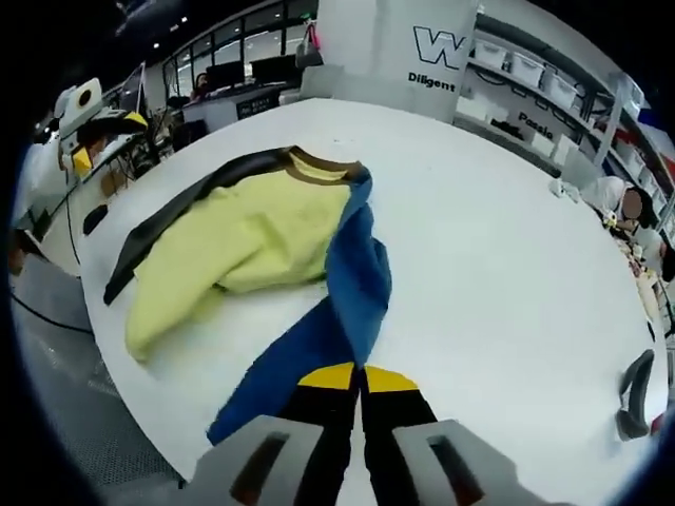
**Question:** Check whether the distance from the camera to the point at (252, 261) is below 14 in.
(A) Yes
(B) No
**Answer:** (A) Yes

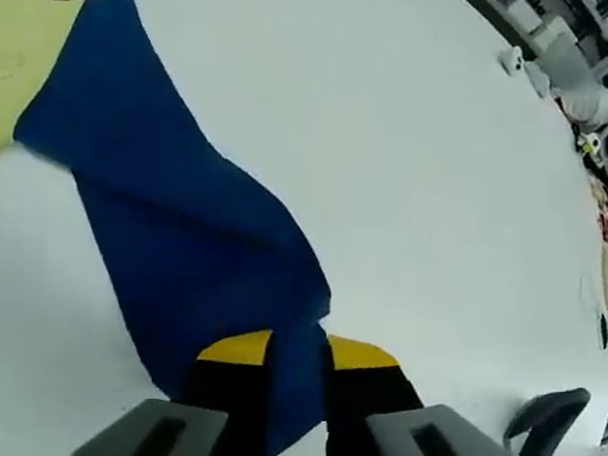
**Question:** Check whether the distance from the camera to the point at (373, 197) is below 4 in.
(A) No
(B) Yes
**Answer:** (A) No

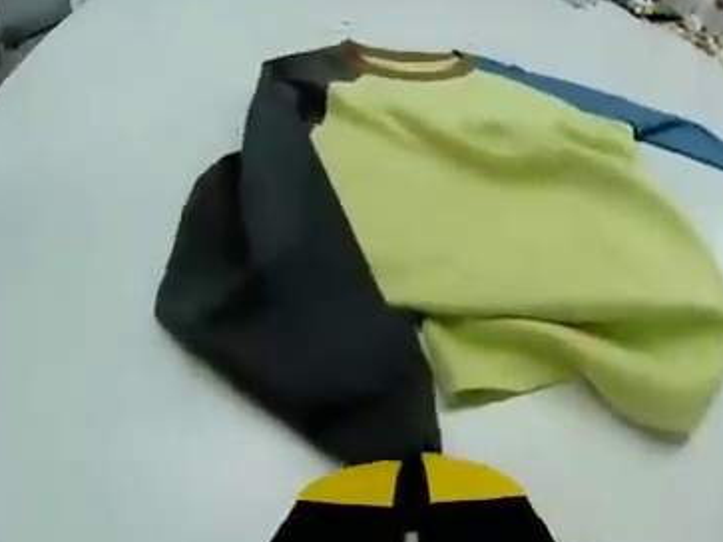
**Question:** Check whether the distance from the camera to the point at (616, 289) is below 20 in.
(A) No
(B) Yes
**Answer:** (B) Yes

